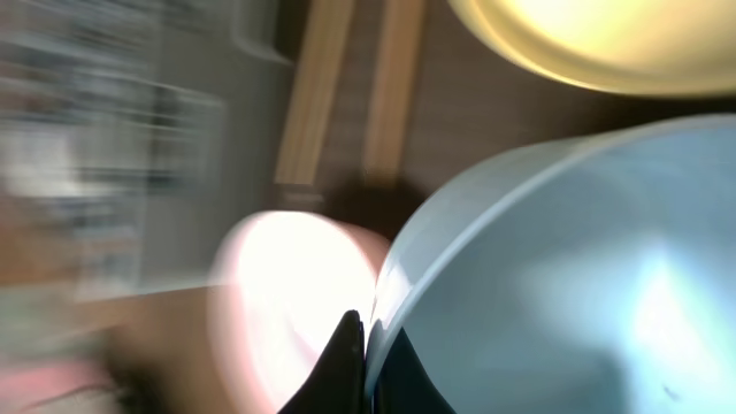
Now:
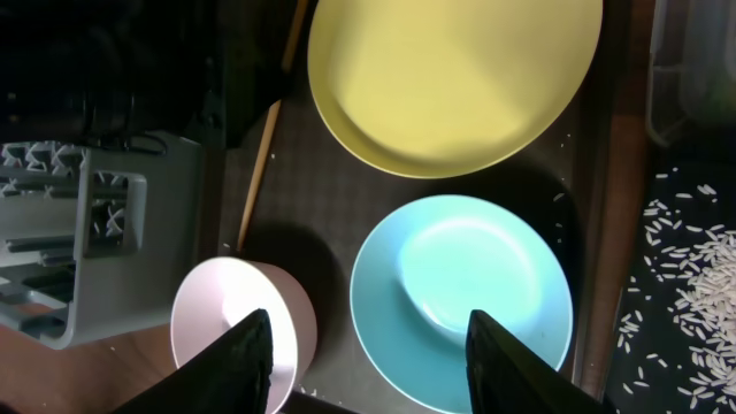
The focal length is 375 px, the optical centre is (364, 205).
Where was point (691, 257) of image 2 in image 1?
out of view
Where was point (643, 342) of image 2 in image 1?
out of view
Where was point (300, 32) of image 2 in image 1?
out of view
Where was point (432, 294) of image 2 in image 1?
[611, 313]
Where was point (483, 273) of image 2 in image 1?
out of view
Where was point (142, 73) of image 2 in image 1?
moved
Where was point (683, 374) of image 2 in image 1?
out of view
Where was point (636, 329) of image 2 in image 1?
out of view
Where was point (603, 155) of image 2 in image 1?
out of view
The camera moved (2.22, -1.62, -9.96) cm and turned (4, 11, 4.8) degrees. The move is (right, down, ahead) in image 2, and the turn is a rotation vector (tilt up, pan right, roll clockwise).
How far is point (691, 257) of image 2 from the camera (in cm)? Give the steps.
Same point in image 1: out of view, so can't triangulate
Estimated depth ≈ 19.6 cm
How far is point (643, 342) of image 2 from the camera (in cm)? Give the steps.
Same point in image 1: out of view, so can't triangulate
Estimated depth ≈ 20.5 cm
